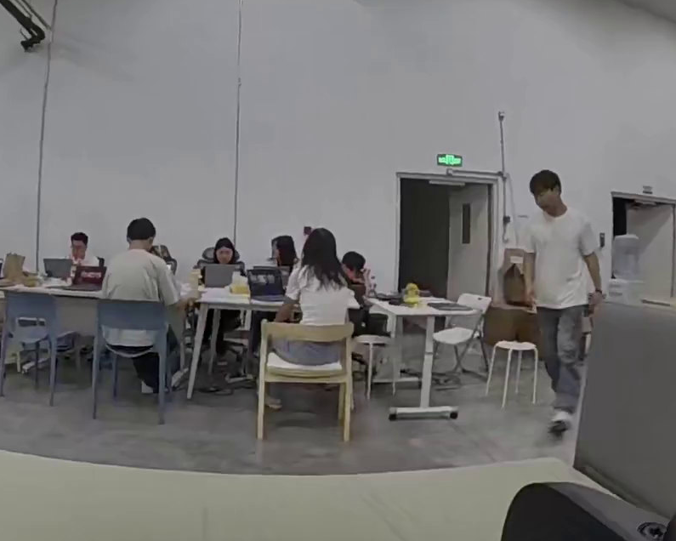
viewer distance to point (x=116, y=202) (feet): 18.2
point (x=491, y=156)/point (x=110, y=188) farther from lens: point (x=491, y=156)
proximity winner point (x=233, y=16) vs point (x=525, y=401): point (x=525, y=401)
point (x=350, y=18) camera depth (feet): 20.0
